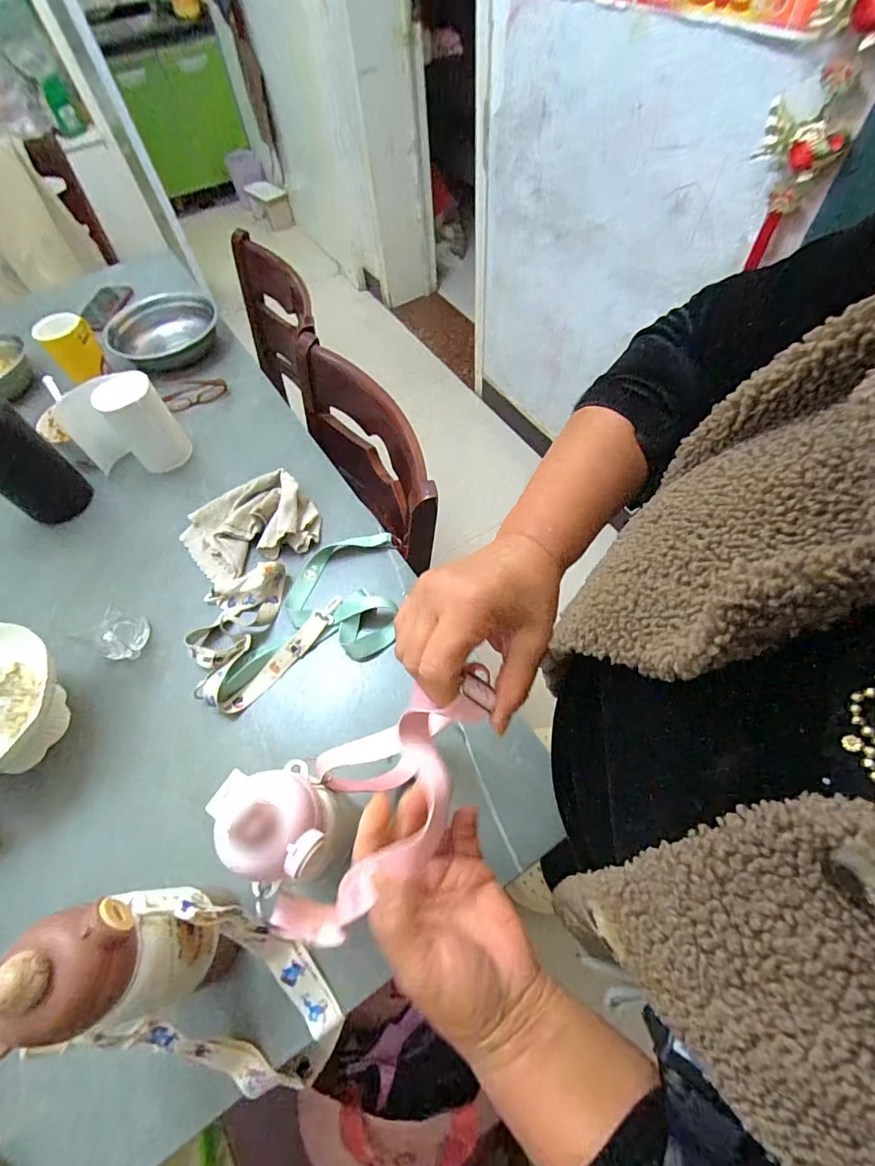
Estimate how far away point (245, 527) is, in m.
0.671
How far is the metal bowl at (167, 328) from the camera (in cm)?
91.1
